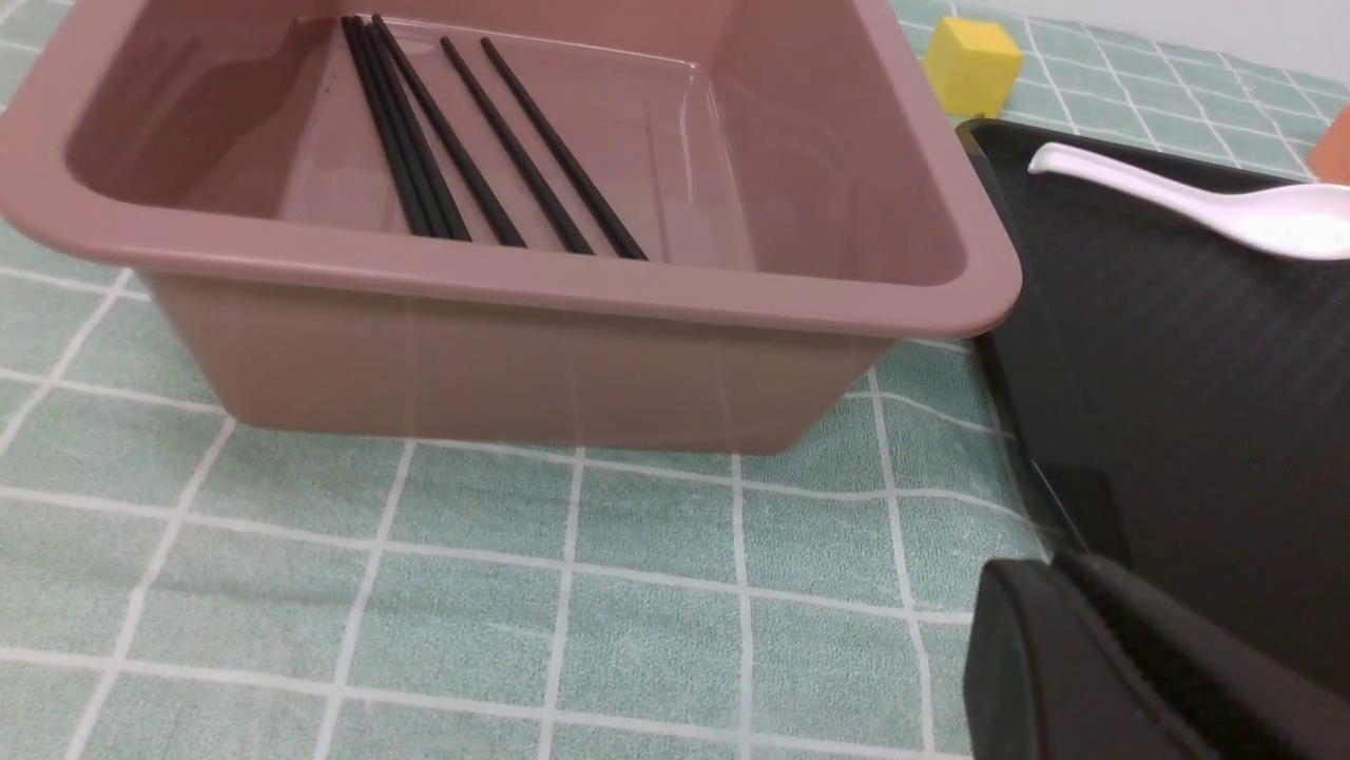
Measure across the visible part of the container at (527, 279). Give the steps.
Physical span ≈ 21.6 cm
Edge pixels: (14, 226), (1002, 226)
Apparent span = 1002 − 14 = 988 px
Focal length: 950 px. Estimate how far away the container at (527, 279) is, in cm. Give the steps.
Depth = focal length × physical span ÷ apparent span = 950 × 21.6 ÷ 988 = 20.8 cm
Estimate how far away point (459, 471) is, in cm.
25.8
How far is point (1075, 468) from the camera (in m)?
0.29
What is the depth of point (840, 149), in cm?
31.1
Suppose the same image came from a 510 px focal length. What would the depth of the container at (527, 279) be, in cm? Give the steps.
Depth = focal length × physical span ÷ apparent span = 510 × 21.6 ÷ 988 = 11.1 cm
